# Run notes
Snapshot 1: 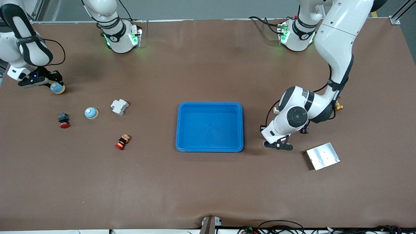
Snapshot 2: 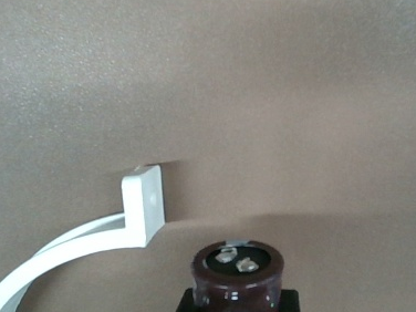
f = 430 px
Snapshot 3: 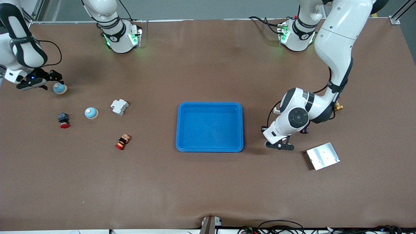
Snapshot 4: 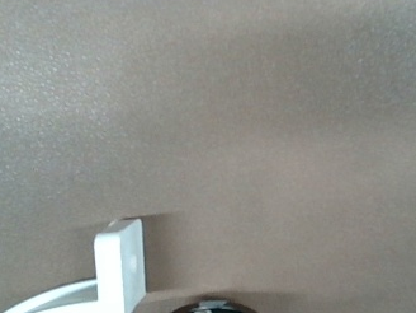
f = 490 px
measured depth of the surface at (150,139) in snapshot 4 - 14.9cm
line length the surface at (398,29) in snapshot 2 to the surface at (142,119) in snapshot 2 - 10.2cm
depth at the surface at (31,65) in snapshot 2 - 17.1cm
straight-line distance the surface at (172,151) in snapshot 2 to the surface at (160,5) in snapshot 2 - 5.4cm
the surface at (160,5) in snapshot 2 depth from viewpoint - 16.0cm
